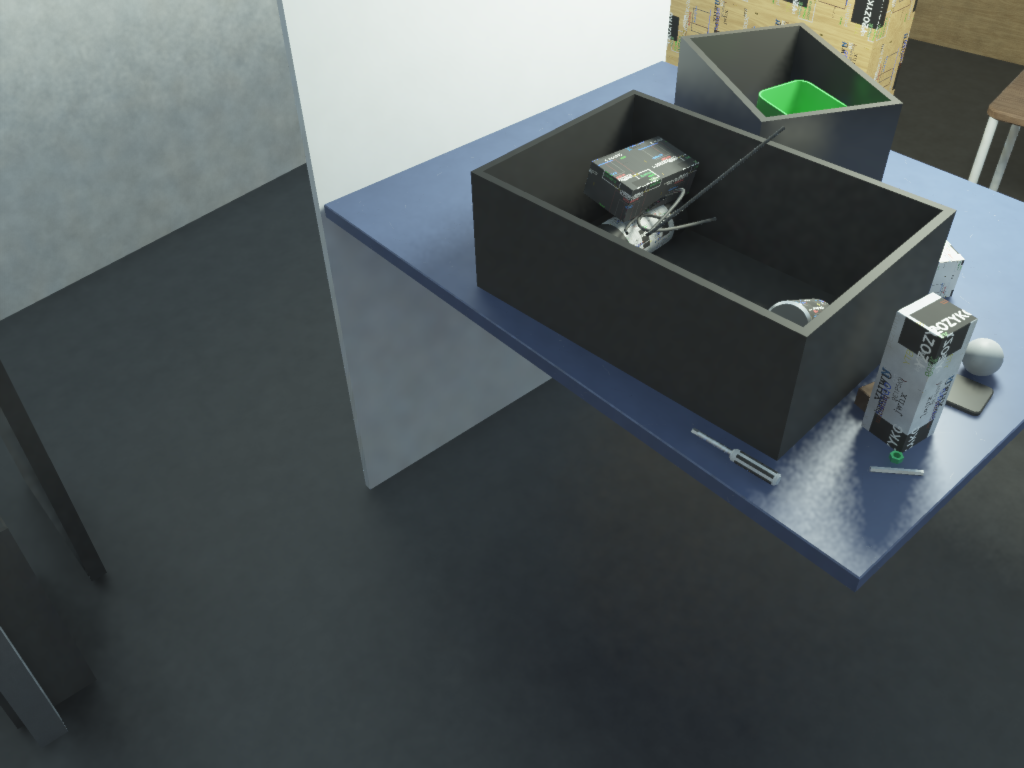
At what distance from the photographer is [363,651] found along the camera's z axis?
6.649ft

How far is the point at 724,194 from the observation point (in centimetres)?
163.6

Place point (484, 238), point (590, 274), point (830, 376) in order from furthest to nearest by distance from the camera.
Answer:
point (484, 238), point (590, 274), point (830, 376)

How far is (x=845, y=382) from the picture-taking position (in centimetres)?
136.2

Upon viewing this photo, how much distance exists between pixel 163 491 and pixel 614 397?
1.446 meters

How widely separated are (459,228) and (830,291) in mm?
670

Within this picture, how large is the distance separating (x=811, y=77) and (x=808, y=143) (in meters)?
0.323

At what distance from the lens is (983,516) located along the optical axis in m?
2.267

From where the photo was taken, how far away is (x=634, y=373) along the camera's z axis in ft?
4.694

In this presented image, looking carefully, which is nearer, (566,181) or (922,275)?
(922,275)

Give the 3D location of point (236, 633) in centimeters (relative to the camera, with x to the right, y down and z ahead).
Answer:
(-60.4, 54.7, 206.7)

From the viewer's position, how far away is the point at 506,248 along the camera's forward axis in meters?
1.508

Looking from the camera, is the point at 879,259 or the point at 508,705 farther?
the point at 508,705

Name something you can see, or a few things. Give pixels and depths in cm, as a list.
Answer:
- ball [983,357]: 138.6 cm

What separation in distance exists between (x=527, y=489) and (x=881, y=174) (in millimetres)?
1113

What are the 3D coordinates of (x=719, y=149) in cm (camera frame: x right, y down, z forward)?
(35.1, -39.7, 159.6)

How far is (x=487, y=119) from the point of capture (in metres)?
2.012

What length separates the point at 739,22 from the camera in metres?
2.949
